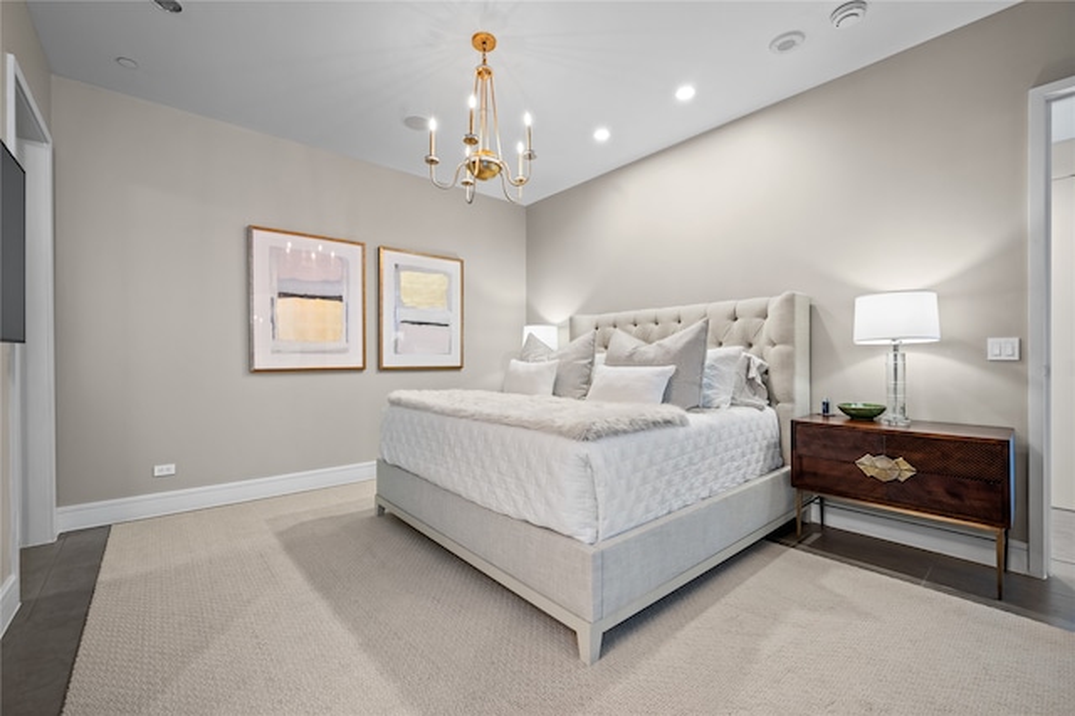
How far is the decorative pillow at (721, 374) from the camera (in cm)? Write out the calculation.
Endpoints: (726, 346), (716, 408)
Physical size ~ 37.9 cm
Size in pixels = sqrt((726 - 716)**2 + (408 - 346)**2) = 63 px
Focal length ~ 480 px
Depth = focal length * physical size / size in pixels = 480 * 37.9 / 63 = 288.8 cm
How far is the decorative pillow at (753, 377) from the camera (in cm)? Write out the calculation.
Endpoints: (750, 353), (750, 407)
Physical size ~ 34.7 cm
Size in pixels = 407 - 353 = 54 px
Depth = focal length * physical size / size in pixels = 480 * 34.7 / 54 = 308.4 cm
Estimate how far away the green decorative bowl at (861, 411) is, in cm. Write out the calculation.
Endpoints: (837, 406), (885, 410)
Physical size ~ 26.5 cm
Size in pixels = sqrt((885 - 837)**2 + (410 - 406)**2) = 48 px
Depth = focal length * physical size / size in pixels = 480 * 26.5 / 48 = 265.0 cm
